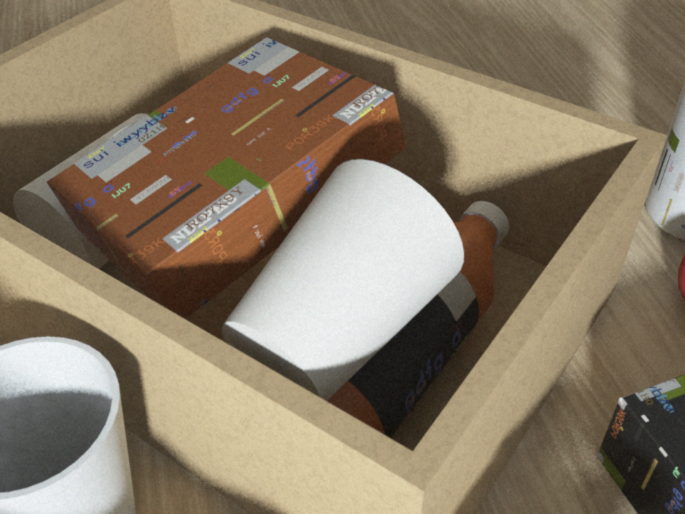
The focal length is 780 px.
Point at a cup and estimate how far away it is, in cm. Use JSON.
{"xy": [347, 277], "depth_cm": 33.5}
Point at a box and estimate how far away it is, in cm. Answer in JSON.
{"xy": [225, 170], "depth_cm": 41.3}
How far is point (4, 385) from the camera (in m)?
0.365
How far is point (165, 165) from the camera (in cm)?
43.0
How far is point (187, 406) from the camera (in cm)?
36.4
